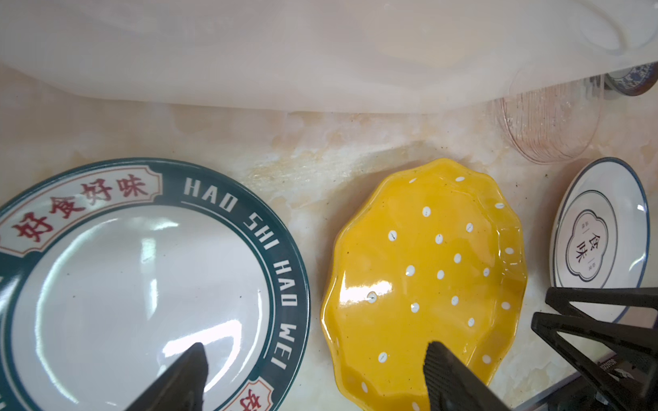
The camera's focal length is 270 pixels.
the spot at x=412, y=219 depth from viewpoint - 22 centimetres
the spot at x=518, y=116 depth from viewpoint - 27 centimetres
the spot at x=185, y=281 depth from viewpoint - 16 centimetres
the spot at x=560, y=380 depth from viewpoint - 32 centimetres
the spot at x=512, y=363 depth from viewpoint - 29 centimetres
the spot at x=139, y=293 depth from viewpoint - 15 centimetres
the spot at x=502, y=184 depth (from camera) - 27 centimetres
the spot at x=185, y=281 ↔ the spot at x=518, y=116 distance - 31 centimetres
